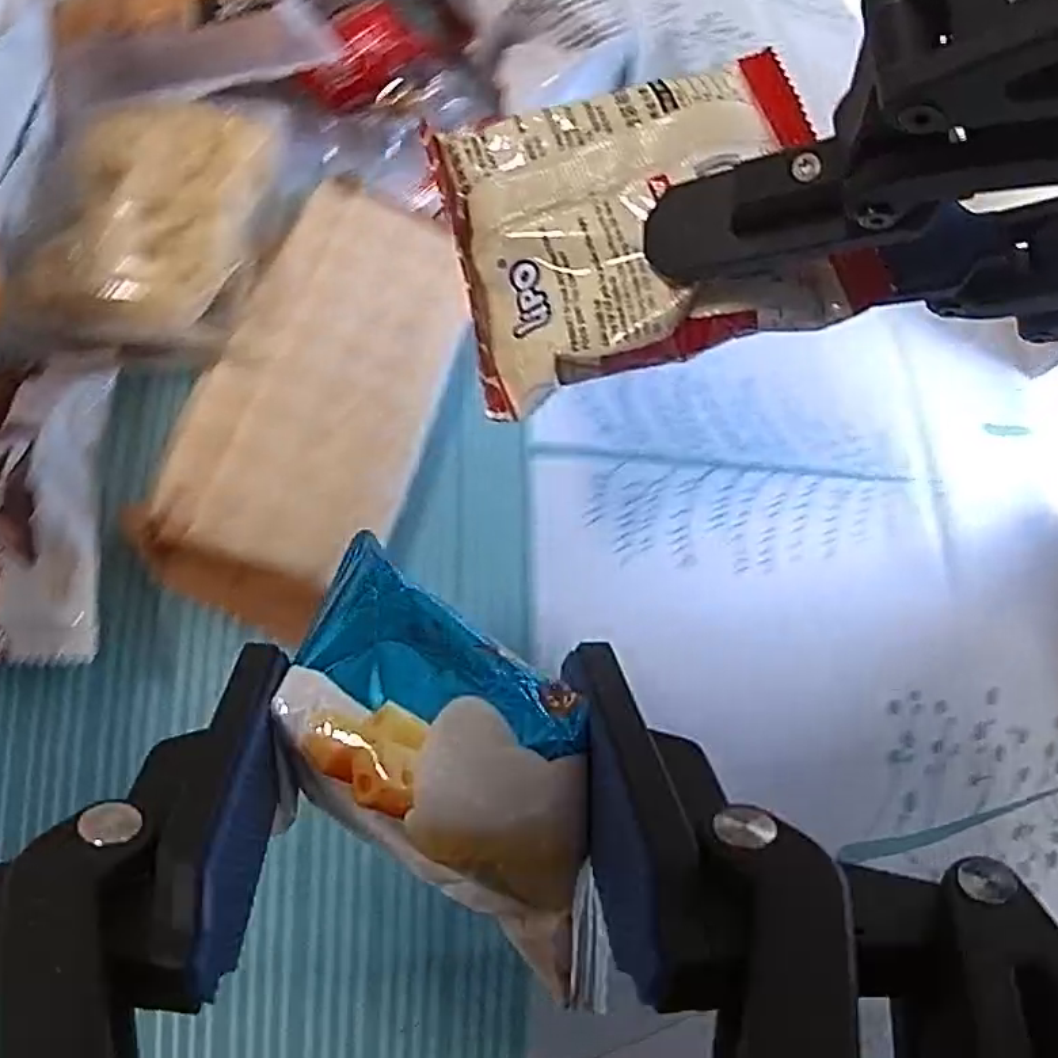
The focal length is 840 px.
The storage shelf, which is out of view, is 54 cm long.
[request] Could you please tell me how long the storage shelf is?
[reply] 54 cm
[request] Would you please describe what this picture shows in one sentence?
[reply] A black gripper holds a small snack packet above a teal and white surface, while another gripper holds a cream and red packet near a pile of other packaged items.
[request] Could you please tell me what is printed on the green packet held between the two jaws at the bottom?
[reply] It's blue and white, with yellow cubes printed on it.
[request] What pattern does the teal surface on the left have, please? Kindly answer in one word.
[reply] Stripes
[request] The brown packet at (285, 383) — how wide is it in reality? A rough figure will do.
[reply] In reality, the brown packet at (285, 383) is 2in wide.
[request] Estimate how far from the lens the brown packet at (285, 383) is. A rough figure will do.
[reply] The camera is separated from the brown packet at (285, 383) by 8in.
